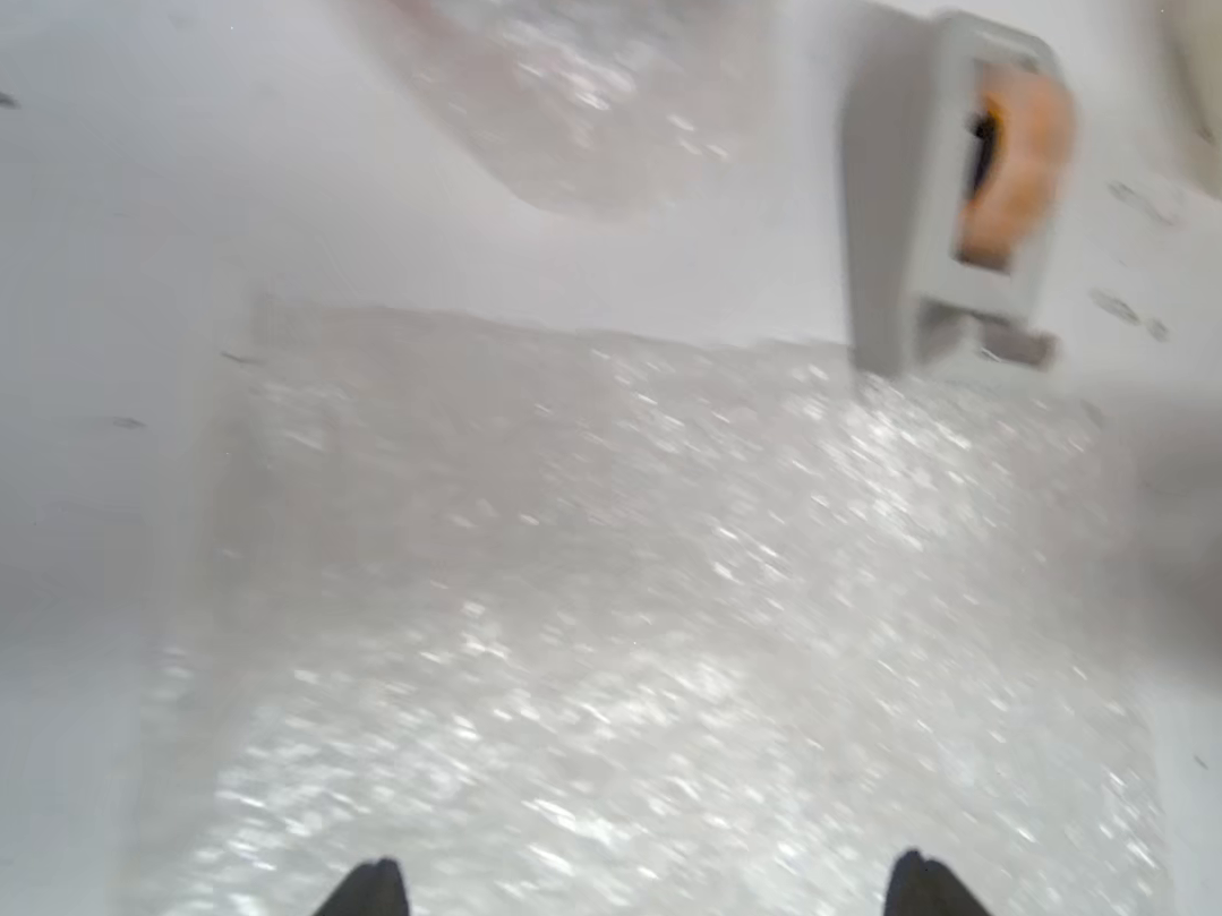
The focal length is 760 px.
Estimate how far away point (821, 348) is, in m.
0.25
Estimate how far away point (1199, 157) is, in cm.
33.7
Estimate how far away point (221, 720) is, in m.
0.18
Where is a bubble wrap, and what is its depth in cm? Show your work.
Location: (651, 628)
Endpoints: (155, 713), (1156, 799)
Apparent size = √((1156 − 155)² + (799 − 713)²) = 1005 px
Physical size ≈ 30.3 cm
Depth = focal length × physical size ÷ apparent size = 760 × 30.3 ÷ 1005 = 22.9 cm
